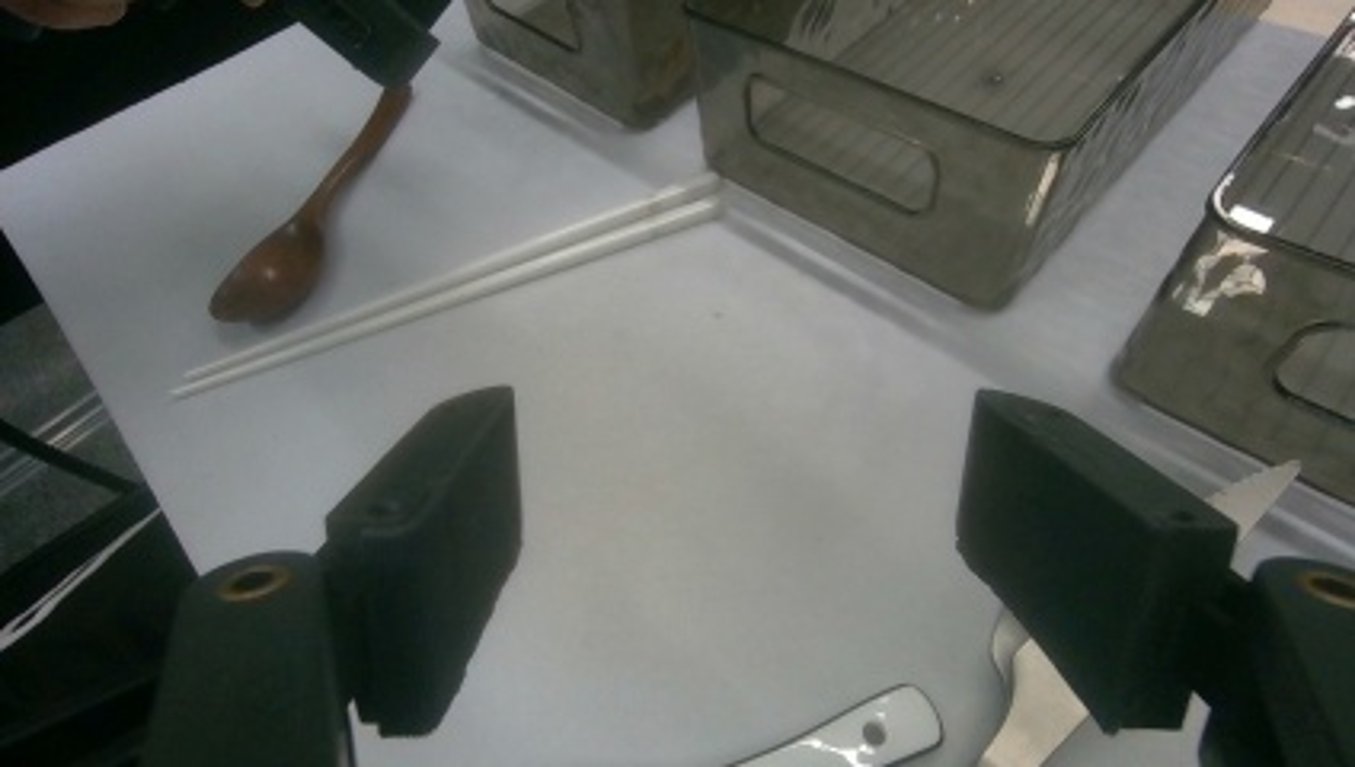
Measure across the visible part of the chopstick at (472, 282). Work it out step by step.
Physical span ≈ 24.9 cm
Edges: (173, 391), (713, 195)
Span in the image = √((713 − 173)² + (391 − 195)²) = 574 px
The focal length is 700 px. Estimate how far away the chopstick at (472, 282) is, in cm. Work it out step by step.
Distance = focal length × physical span ÷ span in the image = 700 × 24.9 ÷ 574 = 30.4 cm
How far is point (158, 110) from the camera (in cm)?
41.9
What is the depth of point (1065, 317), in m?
0.255
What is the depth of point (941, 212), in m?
0.238
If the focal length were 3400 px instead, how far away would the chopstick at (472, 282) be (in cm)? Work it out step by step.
Distance = focal length × physical span ÷ span in the image = 3400 × 24.9 ÷ 574 = 147.5 cm
